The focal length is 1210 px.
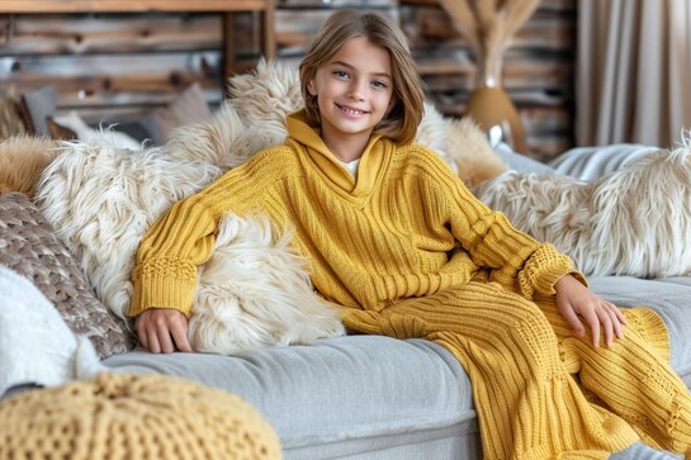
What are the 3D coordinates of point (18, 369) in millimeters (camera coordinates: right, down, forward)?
(-450, 192, 1660)

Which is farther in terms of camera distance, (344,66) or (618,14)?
(618,14)

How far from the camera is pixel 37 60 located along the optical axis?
3.94 metres

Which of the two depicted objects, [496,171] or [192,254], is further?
[496,171]

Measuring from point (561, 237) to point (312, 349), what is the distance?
32.8 inches

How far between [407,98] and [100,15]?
6.69ft

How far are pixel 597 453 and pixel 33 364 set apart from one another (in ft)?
2.90

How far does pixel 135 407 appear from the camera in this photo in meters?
1.46

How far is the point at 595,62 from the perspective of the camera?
14.9ft

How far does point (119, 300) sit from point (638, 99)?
2603 mm

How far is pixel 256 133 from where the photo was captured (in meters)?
2.46

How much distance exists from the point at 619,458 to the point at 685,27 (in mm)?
2391

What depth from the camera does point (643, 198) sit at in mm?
2569

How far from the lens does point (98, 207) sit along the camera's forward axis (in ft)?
7.03

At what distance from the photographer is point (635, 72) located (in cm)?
429

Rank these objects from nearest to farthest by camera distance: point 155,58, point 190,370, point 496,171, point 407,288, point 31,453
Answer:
point 31,453 → point 190,370 → point 407,288 → point 496,171 → point 155,58

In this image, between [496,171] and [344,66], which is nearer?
[344,66]

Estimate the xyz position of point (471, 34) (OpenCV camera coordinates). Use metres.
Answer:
(0.45, -0.70, 4.31)

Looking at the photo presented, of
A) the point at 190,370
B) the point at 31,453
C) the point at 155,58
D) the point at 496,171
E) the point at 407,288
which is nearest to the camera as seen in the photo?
the point at 31,453

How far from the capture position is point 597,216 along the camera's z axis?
2585 millimetres

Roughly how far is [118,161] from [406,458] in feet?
2.50

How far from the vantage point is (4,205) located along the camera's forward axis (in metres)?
2.05

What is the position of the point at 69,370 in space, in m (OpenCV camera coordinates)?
(-0.40, 0.20, 1.73)
